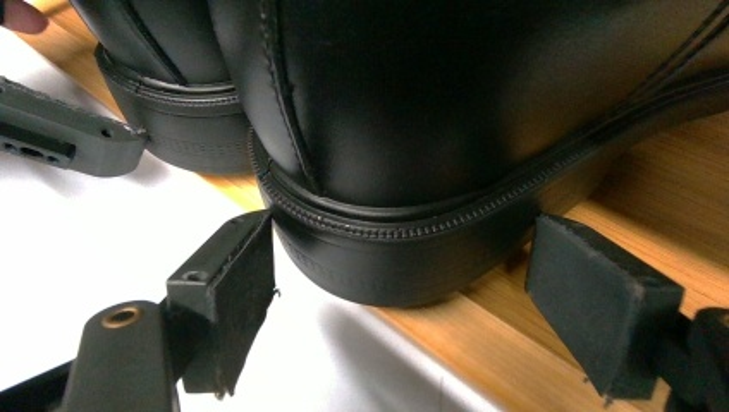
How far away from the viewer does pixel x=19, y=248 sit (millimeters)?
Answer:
Estimated at 152mm.
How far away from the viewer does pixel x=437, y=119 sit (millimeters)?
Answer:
Estimated at 66mm.
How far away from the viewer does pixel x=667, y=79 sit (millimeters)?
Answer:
Estimated at 81mm.
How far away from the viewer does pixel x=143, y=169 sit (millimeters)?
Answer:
Estimated at 167mm.
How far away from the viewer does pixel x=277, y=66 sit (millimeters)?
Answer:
Estimated at 62mm.
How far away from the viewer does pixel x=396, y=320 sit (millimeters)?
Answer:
Estimated at 115mm.
